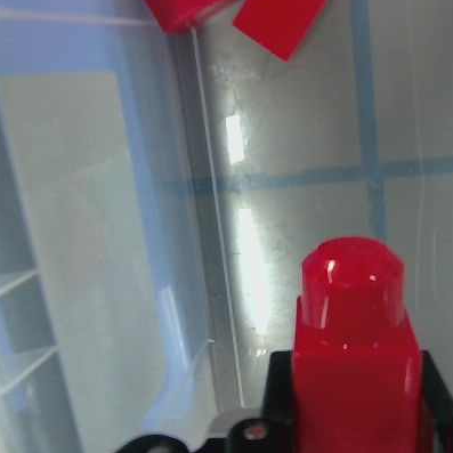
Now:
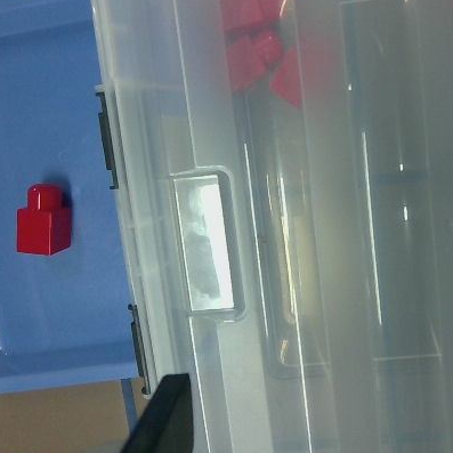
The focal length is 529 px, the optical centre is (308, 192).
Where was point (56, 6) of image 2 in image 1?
out of view
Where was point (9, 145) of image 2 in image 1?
out of view
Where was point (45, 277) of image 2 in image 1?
out of view
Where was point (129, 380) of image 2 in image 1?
hidden
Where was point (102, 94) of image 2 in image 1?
out of view
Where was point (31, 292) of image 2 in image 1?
out of view
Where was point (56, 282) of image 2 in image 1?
out of view
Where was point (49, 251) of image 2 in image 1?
out of view
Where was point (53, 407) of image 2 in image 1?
out of view
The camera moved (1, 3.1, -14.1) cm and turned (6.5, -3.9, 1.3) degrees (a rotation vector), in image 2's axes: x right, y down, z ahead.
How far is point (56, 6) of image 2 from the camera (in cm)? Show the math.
In image 1: out of view, so can't triangulate
Depth ~ 42.6 cm
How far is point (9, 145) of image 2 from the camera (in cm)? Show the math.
In image 1: out of view, so can't triangulate
Depth ~ 46.3 cm
